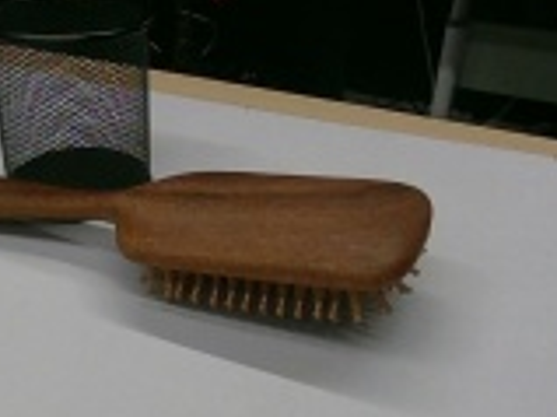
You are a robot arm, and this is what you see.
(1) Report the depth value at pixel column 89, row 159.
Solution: 15.1 inches
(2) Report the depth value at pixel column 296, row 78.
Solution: 80.4 inches
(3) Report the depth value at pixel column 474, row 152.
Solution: 19.6 inches
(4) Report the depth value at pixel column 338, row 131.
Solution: 20.5 inches
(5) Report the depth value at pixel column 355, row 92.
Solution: 87.9 inches
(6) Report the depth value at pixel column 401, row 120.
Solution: 23.9 inches
